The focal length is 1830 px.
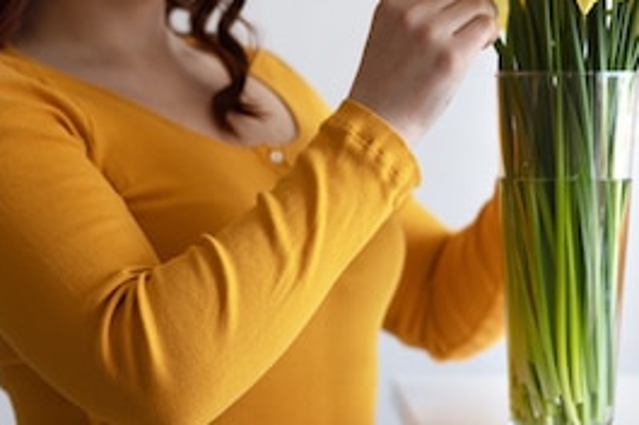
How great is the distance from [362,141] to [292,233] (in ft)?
0.27

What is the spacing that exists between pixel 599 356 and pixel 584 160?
0.48 feet

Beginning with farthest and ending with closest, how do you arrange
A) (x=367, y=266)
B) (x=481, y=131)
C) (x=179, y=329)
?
1. (x=481, y=131)
2. (x=367, y=266)
3. (x=179, y=329)

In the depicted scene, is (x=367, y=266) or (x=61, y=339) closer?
(x=61, y=339)

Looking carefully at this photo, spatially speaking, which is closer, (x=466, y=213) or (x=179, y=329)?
(x=179, y=329)

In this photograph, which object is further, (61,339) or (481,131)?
(481,131)

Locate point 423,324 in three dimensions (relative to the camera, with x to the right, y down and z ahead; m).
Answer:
(0.10, 0.11, 1.78)

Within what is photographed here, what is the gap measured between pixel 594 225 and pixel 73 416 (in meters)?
0.44

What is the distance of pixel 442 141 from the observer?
247 cm

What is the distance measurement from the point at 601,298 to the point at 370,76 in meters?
0.23

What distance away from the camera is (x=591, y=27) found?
1.29 meters

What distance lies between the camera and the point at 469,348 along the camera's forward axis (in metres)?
1.75

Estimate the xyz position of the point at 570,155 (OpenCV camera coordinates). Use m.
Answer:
(0.18, -0.04, 1.29)

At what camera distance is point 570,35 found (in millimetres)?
1285

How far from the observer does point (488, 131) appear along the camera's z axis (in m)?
2.48

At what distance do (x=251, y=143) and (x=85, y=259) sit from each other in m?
0.31

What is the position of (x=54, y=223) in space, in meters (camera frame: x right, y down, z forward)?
(-0.19, 0.01, 1.29)

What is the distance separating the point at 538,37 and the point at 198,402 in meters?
0.35

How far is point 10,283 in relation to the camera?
1.30 m

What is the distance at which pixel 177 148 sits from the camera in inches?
57.7

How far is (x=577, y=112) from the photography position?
1288mm

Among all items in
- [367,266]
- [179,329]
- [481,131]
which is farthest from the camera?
[481,131]

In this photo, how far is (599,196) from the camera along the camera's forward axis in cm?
130
